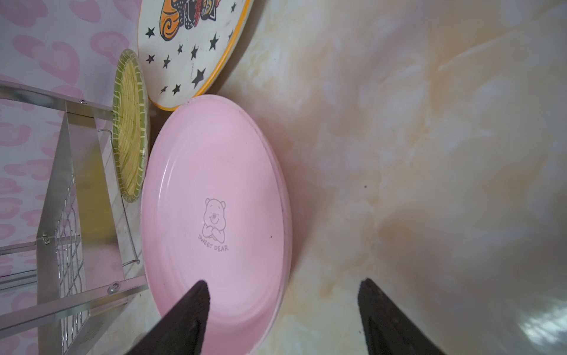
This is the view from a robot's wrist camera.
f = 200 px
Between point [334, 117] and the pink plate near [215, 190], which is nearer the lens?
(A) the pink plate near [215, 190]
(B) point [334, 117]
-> B
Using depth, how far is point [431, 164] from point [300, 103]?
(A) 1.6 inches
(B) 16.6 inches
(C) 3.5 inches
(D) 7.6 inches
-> C
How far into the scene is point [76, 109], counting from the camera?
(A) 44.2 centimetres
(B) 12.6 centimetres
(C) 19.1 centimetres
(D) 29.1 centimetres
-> D
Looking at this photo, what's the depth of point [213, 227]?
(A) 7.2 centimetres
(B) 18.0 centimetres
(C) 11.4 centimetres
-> B
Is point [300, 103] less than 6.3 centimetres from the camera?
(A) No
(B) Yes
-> A
